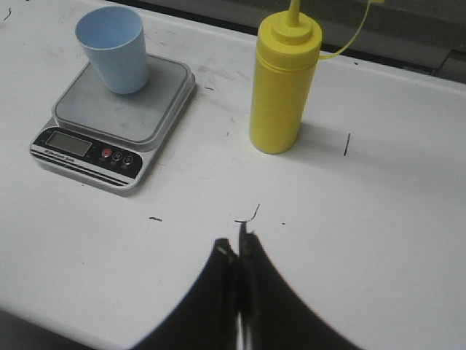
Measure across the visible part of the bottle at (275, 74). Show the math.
Actual span ≈ 5.8 cm
Edges: (255, 71), (311, 82)
Apparent span = √((311 − 255)² + (82 − 71)²) = 57 px
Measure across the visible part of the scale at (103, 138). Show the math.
Actual span ≈ 14.8 cm
Edges: (67, 88), (162, 144)
Apparent span = √((162 − 67)² + (144 − 88)²) = 110 px
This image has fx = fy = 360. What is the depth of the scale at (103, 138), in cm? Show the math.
Depth = focal length × actual span ÷ apparent span = 360 × 14.8 ÷ 110 = 48.4 cm
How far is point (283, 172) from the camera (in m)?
0.45
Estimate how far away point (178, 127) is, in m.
0.48
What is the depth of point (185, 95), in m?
0.48
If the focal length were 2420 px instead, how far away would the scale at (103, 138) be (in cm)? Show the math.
Depth = focal length × actual span ÷ apparent span = 2420 × 14.8 ÷ 110 = 325.6 cm
